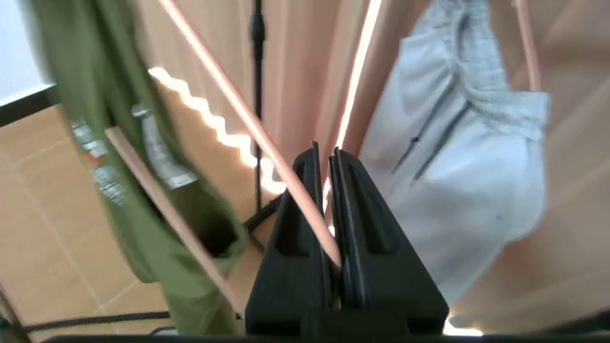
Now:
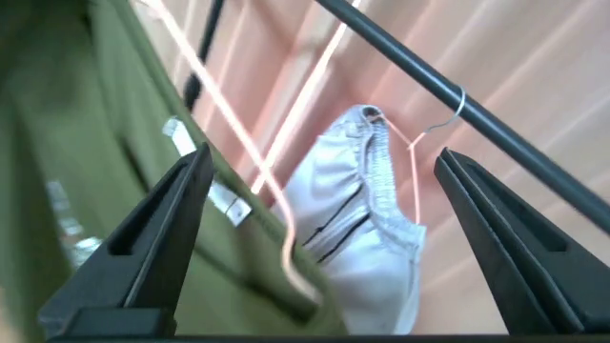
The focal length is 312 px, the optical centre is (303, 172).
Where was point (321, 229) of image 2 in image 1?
[416, 139]
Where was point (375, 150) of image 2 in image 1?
[471, 31]
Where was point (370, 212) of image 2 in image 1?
[469, 99]
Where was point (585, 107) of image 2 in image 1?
out of view
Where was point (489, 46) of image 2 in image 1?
out of view
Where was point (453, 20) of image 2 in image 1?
out of view
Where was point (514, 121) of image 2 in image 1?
out of view
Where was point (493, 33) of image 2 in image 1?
out of view
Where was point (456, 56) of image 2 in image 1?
out of view
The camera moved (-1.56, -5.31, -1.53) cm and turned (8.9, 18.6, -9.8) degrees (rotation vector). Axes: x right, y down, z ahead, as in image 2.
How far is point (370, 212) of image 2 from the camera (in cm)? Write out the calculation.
Match in image 1: (469, 99)
Lens distortion: small
Without the rotation = (469, 99) rotated by (-8.9, -18.6, 9.8) degrees = (358, 171)
Parallax in y = 171 - 212 = -41 px
Pixels from centre = 171 - 172 = -1 px
Depth = (focal length · move down - pixels from centre · move ahead) / parallax = (312 · (-5.31) - (-1) · (-1.53)) / (-41) = (-1656.72 - 1.53) / (-41) = -1658.25 / (-41) = 40.4 cm
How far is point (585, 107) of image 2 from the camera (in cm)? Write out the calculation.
Match in image 1: out of view, so can't triangulate
Depth by eye ≈ 42.0 cm
